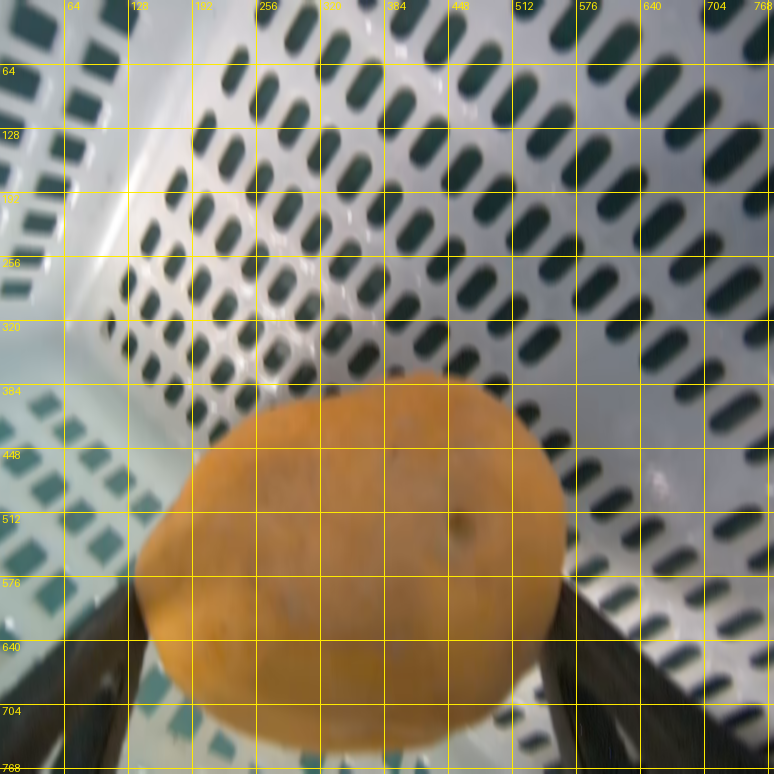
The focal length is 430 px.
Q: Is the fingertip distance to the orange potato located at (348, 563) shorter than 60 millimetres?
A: yes
